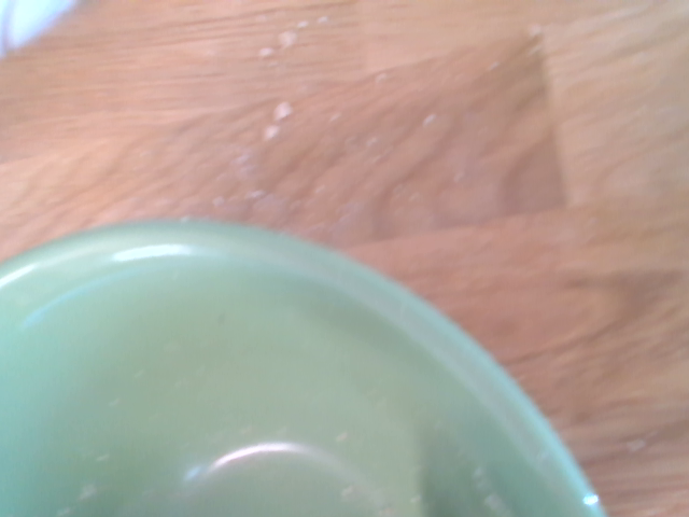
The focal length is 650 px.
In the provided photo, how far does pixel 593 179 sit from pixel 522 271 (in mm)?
30

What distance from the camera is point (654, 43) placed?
0.17 m

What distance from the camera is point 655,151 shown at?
0.17 meters

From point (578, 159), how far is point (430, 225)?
1.68 inches

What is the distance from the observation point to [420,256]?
181 millimetres

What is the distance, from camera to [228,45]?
0.21m

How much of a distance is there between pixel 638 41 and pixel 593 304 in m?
0.07

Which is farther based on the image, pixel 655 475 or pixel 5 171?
pixel 5 171

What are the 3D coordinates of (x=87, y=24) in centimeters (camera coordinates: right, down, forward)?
(-9.0, -8.0, 23.0)

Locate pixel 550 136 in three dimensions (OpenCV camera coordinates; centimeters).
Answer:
(5.5, -3.1, 17.8)

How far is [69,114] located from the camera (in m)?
0.22

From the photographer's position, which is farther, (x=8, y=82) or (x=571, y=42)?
(x=8, y=82)

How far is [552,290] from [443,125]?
0.182 ft

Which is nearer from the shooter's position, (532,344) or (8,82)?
(532,344)

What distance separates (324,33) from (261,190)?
53 millimetres

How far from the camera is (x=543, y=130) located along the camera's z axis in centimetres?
17.8

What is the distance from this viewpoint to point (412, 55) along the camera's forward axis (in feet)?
0.63

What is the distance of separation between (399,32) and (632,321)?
0.10m

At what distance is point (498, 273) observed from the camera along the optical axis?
0.17 metres

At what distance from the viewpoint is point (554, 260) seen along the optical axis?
0.562ft

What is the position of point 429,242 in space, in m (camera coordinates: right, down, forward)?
(0.023, -0.003, 0.181)
